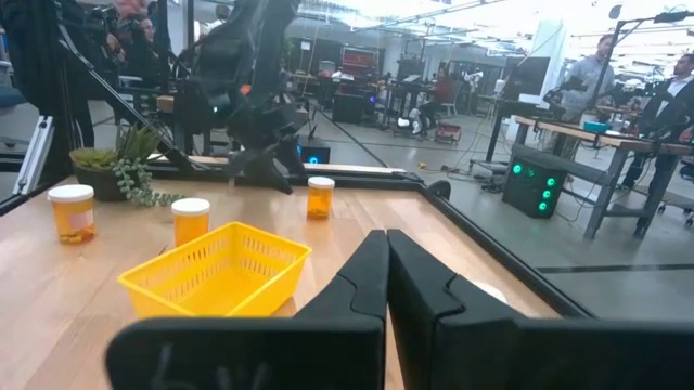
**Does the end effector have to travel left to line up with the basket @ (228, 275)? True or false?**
true

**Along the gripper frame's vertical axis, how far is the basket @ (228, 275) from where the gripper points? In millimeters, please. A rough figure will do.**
175 millimeters down

